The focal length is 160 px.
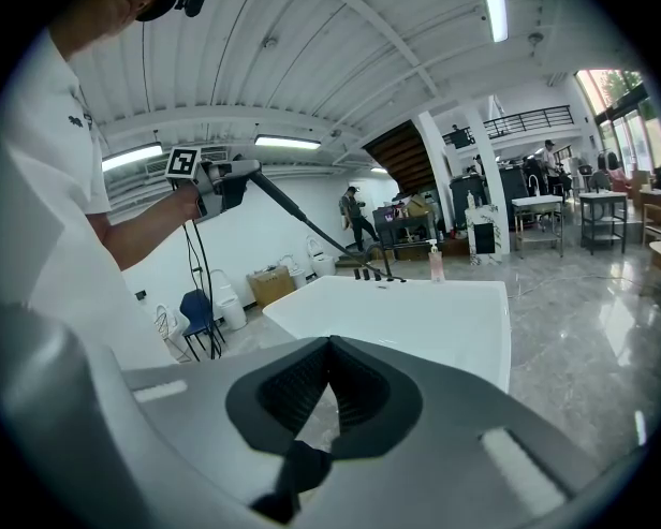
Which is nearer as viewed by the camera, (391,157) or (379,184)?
(391,157)

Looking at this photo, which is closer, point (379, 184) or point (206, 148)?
point (206, 148)

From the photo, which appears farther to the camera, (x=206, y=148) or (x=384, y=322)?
(x=206, y=148)

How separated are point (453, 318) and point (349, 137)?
3805 millimetres

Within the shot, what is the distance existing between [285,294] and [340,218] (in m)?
2.79

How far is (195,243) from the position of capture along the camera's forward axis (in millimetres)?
2408

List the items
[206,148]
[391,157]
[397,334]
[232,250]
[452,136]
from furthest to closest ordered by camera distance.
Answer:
[452,136] > [391,157] > [232,250] > [206,148] > [397,334]

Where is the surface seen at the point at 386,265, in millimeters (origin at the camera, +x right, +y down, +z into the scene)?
(392, 9, 1093)

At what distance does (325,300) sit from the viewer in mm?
1593

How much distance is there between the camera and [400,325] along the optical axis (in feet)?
3.36

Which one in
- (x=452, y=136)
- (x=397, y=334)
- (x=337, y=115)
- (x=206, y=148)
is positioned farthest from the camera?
(x=452, y=136)

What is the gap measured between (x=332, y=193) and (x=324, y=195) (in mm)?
289

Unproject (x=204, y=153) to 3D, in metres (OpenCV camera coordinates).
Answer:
(-1.901, -1.641, 1.765)

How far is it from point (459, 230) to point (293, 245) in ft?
11.10

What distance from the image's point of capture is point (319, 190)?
4086mm

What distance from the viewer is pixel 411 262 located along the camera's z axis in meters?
2.90

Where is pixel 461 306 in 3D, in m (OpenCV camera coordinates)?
(0.707, 0.231, 0.721)

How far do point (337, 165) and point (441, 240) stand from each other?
3194mm

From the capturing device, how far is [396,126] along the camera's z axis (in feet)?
7.95

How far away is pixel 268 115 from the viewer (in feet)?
5.26

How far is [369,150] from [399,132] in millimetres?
836

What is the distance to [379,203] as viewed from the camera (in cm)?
562.7

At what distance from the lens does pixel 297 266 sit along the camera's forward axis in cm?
358.5
